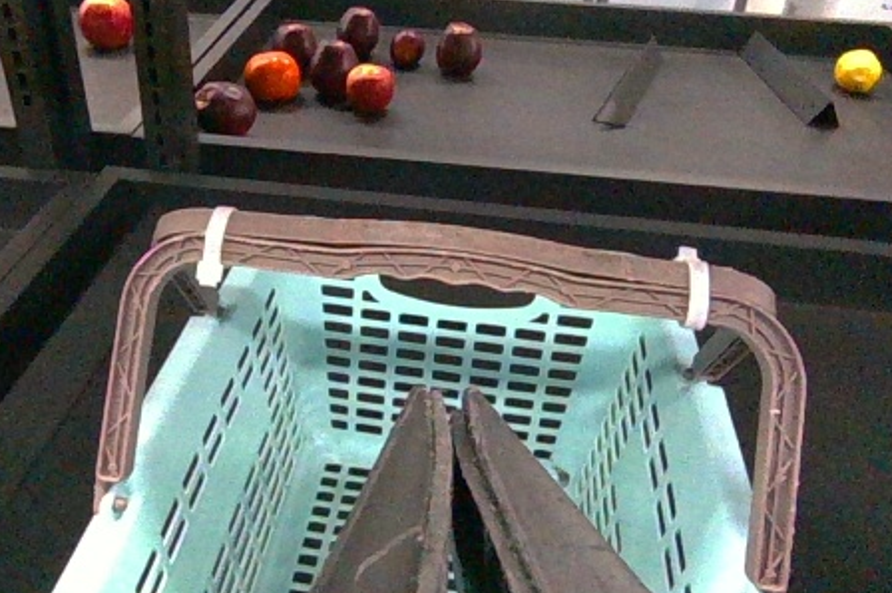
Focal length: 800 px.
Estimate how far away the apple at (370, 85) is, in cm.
120.0
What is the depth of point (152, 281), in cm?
34.7
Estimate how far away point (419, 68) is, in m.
1.41
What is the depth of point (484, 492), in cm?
7.8
